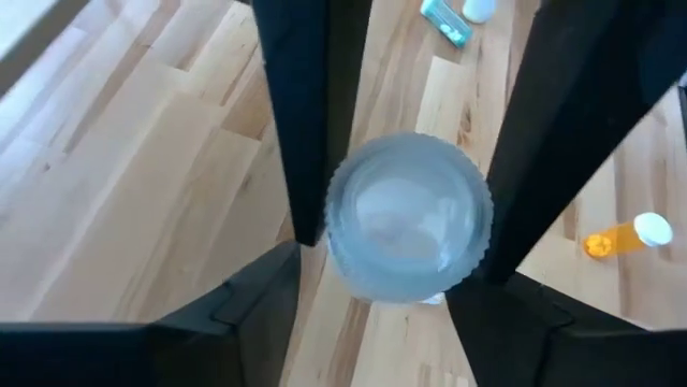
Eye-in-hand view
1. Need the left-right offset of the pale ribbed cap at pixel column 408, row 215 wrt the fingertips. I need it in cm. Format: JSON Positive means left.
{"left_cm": -0.3}
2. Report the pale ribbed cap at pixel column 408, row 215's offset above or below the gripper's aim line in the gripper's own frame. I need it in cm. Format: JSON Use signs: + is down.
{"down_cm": -2.6}
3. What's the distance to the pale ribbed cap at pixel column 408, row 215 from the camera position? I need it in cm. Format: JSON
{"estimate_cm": 7.4}
